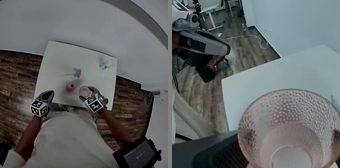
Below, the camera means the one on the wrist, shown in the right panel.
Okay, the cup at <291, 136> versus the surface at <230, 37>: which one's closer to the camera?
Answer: The cup at <291, 136>.
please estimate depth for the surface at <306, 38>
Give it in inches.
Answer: 30.8 in.
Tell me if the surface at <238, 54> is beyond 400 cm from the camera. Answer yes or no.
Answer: No.
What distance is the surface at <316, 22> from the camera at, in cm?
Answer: 58.6 cm.
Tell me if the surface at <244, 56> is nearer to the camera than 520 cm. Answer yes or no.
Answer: Yes.
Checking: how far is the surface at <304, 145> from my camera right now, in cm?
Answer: 9.6 cm.
